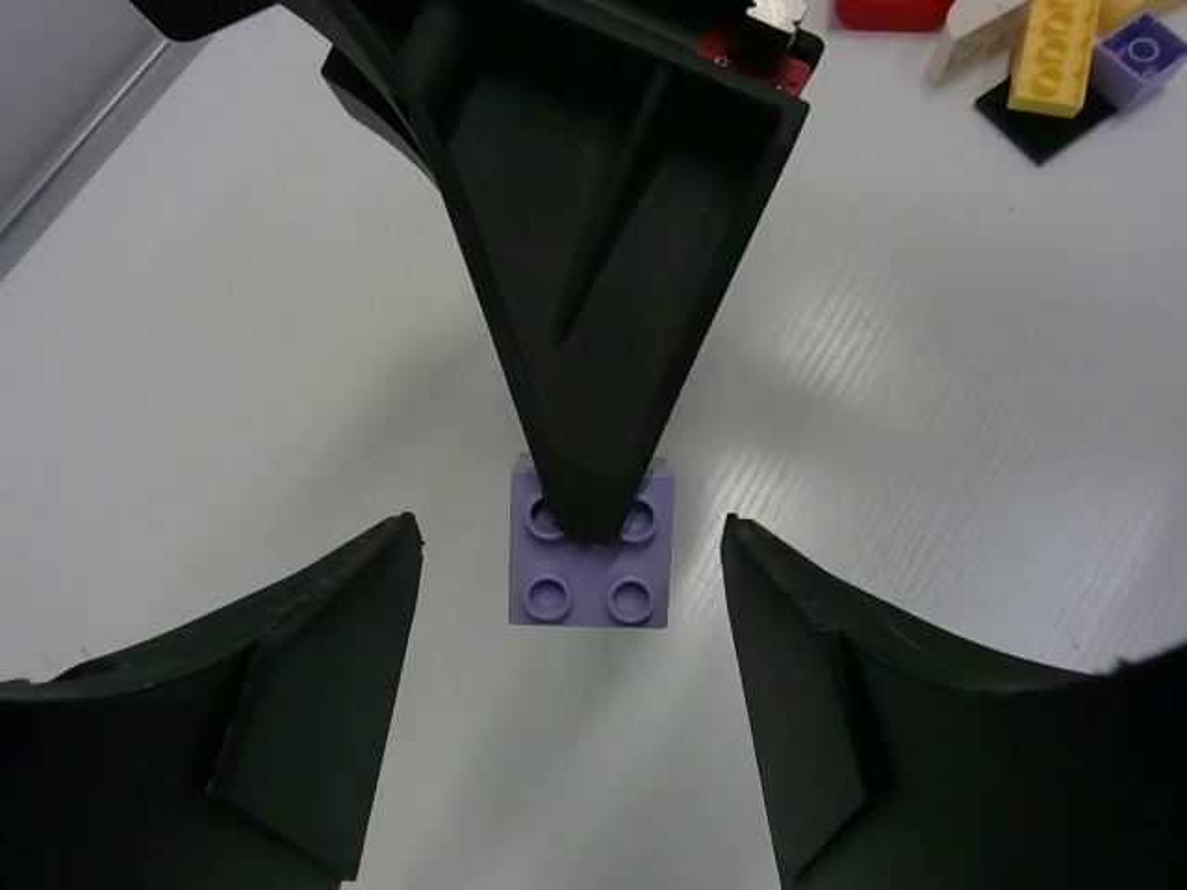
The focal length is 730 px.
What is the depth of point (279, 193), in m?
0.408
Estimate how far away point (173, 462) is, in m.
0.371
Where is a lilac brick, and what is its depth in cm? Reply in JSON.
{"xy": [570, 583], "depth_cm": 14.3}
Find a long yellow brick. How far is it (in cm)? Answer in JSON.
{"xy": [1052, 60], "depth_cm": 35.4}
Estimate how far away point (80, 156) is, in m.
0.438
